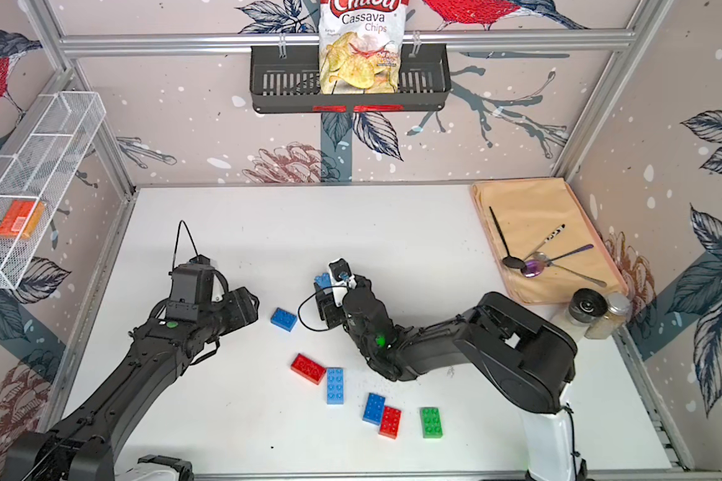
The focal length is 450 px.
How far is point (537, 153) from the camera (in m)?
1.24
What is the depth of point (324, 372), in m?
0.89
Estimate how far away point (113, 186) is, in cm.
122.9
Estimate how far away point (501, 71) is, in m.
1.05
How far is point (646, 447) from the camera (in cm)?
82.3
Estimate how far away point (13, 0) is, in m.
0.85
